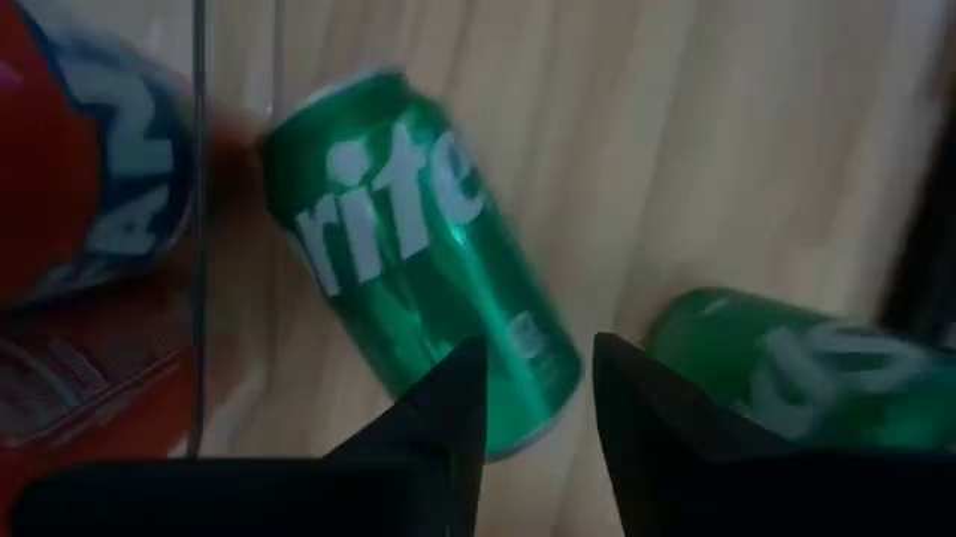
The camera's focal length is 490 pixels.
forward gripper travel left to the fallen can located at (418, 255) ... 0.03 meters
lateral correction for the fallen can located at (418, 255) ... left
